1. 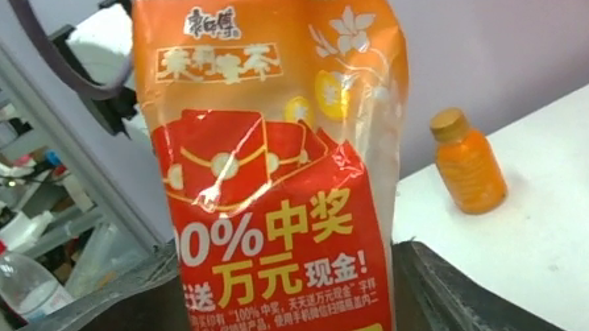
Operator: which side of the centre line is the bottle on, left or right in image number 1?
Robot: right
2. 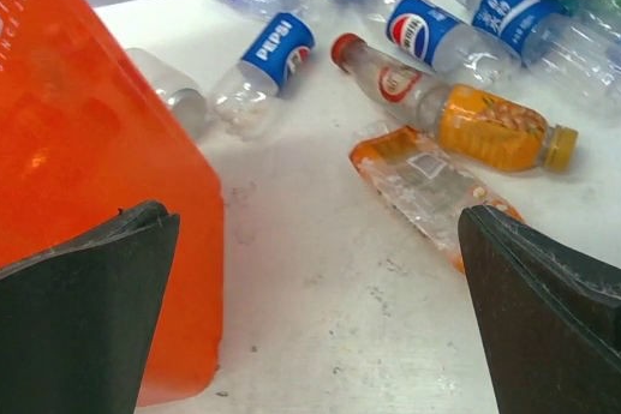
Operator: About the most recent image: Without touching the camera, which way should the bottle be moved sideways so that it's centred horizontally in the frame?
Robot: left
